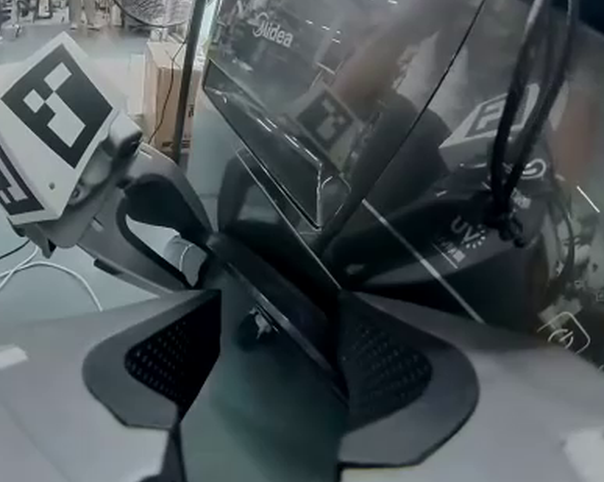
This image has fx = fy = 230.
For this image, determine the depth of the surface at x=248, y=14. Use centimetres. A rough figure will do. Write numbers in words.
Ten centimetres
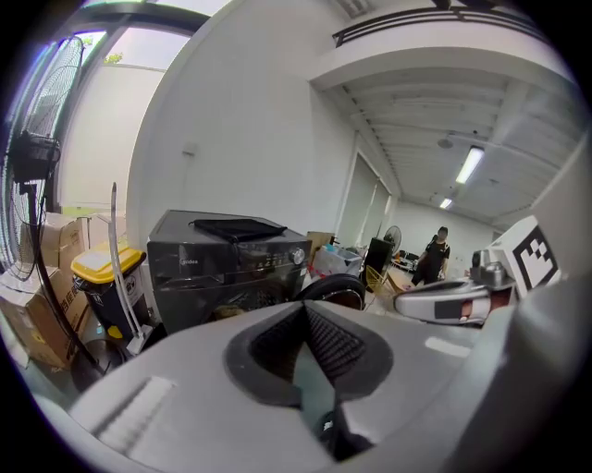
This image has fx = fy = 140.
For this image, determine the depth of the surface at x=179, y=184. Use centimetres. A rough figure will do. Write numbers in words.
Seventy-one centimetres
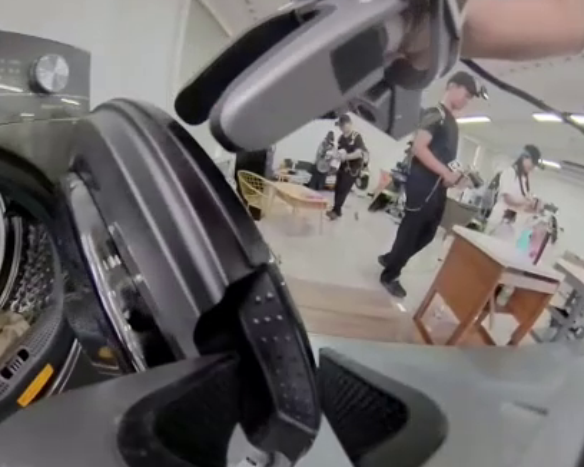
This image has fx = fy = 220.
For this image, determine the depth of the surface at x=93, y=88. Use centimetres. A rough figure will do. Write numbers in words.
Seventy-four centimetres
